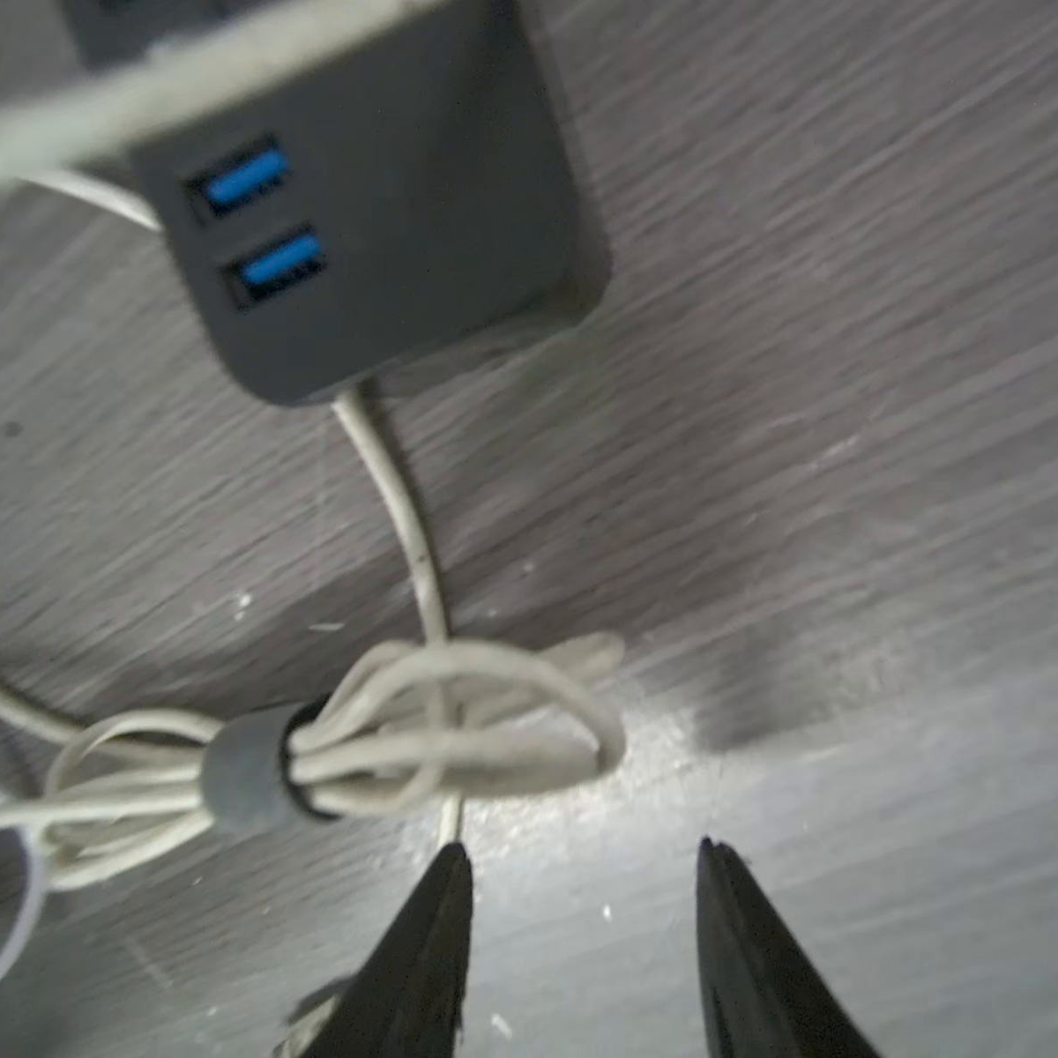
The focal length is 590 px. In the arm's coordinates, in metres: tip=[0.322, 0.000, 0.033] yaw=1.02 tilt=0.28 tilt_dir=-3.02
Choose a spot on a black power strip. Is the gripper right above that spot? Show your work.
Black power strip: pixel (375, 211)
Going straight down, the gripper lands at: (617, 781)
Error right in the image ≈ -0.025 m
Error up in the image ≈ 0.089 m
Image right, in the arm's axes = (cos(yaw), sin(yaw)) = (cos(1.02), sin(1.02)) = (0.523, 0.852)
Image up, in the arm's axes = (-sin(yaw), cos(yaw)) = (-0.852, 0.523)
Move = error right · image right + error up · image up = -0.025 · (0.523, 0.852) + 0.089 · (-0.852, 0.523) = (-0.089, 0.025) m
Goal = tip + move = (0.322, 0.000) + (-0.089, 0.025) = (0.233, 0.025) m
Distance to move = √((-0.089)² + 0.025²) = 0.092 m
Lined up (within 0.02 m)? 0.092 ≥ 0.02, so no
